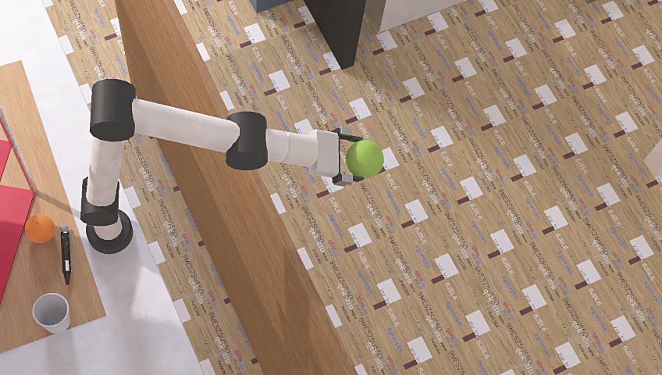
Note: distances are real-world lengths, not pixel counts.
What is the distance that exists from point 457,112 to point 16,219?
5.485 ft

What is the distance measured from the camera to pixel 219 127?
5.671ft

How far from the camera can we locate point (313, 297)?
189.0 centimetres

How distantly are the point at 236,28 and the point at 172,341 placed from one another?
5.297 ft

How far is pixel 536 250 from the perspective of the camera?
3.196 m

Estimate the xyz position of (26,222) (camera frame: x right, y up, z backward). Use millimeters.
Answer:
(-636, -73, -2117)

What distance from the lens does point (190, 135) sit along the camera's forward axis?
1710 mm

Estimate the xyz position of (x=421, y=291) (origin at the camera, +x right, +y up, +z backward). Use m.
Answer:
(0.277, -0.320, -3.108)

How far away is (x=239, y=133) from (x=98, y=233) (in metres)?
0.526

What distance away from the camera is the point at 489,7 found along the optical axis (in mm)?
3570

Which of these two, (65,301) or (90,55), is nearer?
(65,301)

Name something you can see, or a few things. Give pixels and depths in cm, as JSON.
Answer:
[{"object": "marker", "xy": [65, 254], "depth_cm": 212.2}]

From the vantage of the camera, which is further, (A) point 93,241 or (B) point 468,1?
(B) point 468,1

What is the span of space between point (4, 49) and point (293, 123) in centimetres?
117.0

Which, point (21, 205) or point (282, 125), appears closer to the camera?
point (21, 205)

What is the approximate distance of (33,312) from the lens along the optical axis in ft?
6.558

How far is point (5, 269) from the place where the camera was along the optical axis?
2110mm

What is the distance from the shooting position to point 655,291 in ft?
10.399
